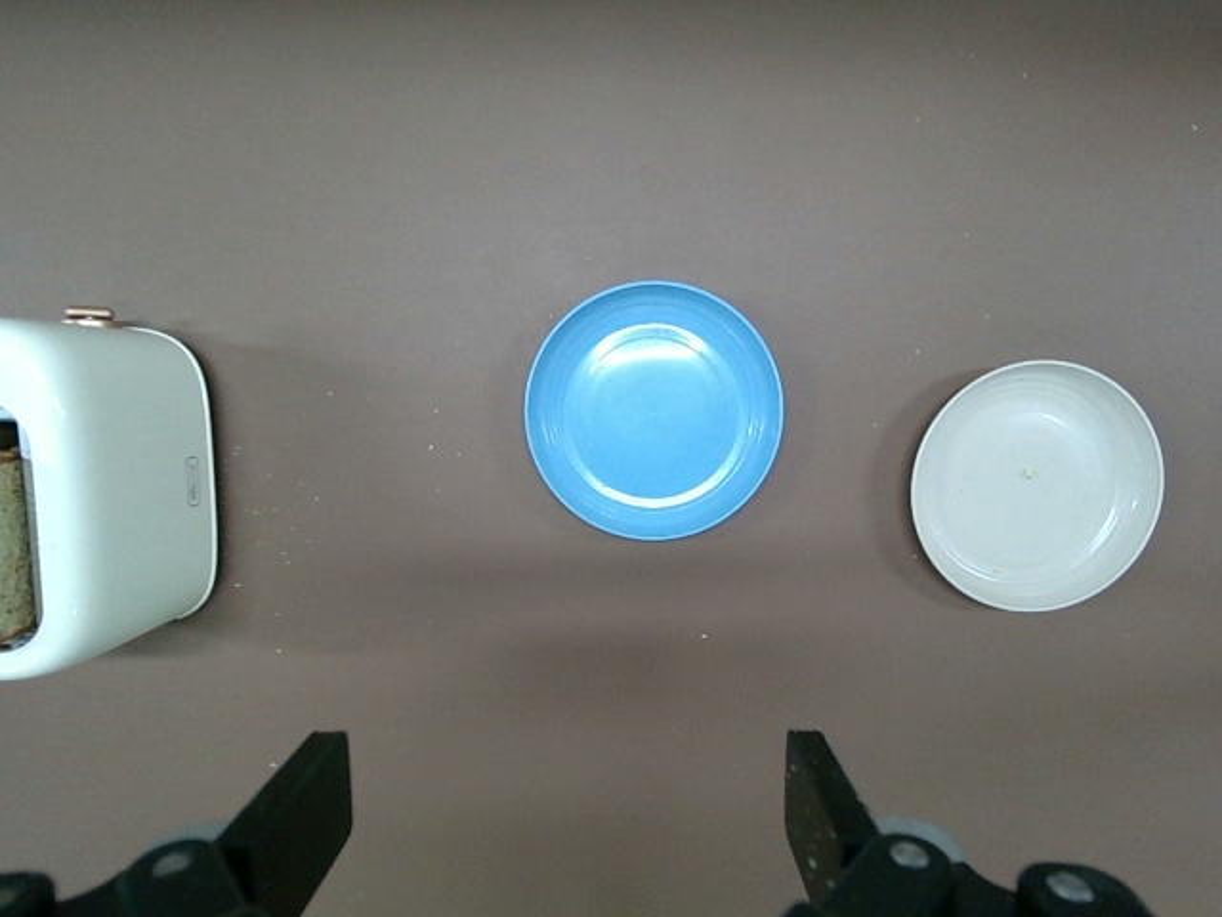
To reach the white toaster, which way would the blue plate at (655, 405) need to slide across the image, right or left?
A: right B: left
B
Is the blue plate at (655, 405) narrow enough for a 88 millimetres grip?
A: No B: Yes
A
